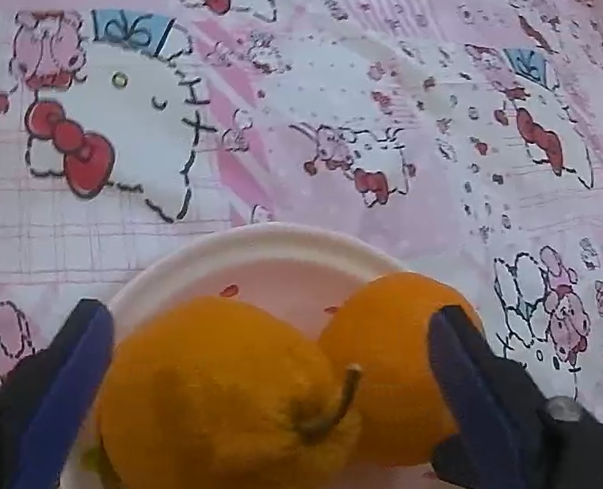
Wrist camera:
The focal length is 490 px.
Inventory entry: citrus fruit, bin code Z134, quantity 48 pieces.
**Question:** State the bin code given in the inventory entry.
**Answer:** Z134

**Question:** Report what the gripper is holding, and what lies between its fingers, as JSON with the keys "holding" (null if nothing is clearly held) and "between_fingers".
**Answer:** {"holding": null, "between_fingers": "two orange fruits in a dish"}

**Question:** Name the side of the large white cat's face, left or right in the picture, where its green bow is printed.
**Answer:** The bow is red, not green; it's on the left.

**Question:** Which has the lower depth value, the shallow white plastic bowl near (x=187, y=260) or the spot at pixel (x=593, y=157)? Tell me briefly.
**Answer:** The shallow white plastic bowl near (x=187, y=260) is the nearer one.

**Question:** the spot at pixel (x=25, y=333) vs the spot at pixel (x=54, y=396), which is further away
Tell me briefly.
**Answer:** The spot at pixel (x=25, y=333) is deeper.

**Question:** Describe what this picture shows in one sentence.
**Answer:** Two orange citrus-like fruits sit in a pale round dish on a pink and white cartoon-print cloth, with the dark fingers of a gripper on either side.

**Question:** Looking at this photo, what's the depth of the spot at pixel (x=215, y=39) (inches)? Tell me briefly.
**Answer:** I'd estimate 10.8 in.

